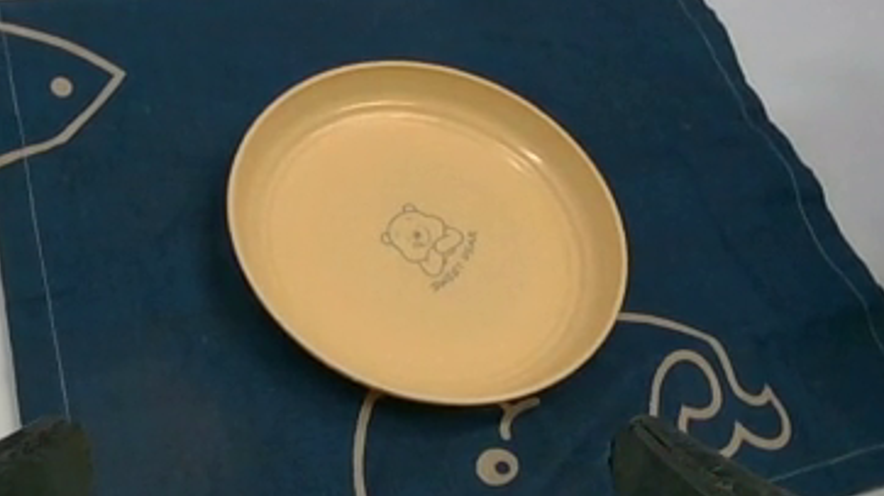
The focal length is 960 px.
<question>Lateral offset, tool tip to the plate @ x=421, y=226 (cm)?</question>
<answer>Right: 2.4cm.</answer>
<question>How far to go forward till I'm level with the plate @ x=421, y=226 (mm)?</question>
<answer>Approximately 263mm.</answer>
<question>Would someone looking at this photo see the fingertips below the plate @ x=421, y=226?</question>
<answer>Yes.</answer>
